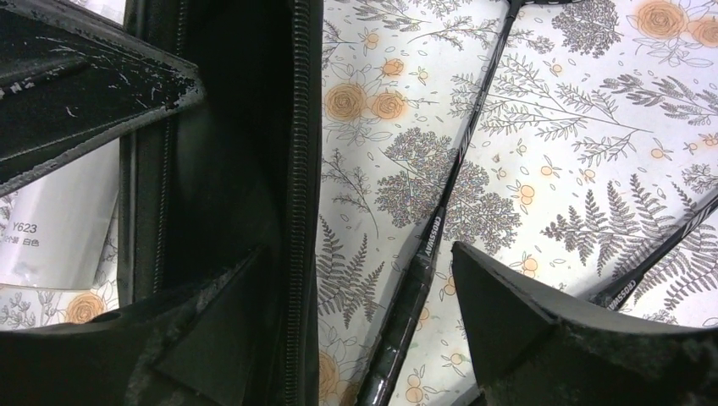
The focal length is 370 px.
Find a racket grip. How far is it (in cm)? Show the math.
Position in the image: (405, 308)
Opposite edges: (381, 328), (412, 338)
Span in the image = √((412 - 381)² + (338 - 328)²) = 33 px
Real span ≈ 2.3 cm
Distance from the camera = focal length × real span / span in the image = 370 × 2.3 / 33 = 25.8 cm
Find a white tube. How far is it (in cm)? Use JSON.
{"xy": [61, 216], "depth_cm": 28.7}
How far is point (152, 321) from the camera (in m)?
0.071
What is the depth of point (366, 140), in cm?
32.8
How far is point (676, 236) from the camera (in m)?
0.267
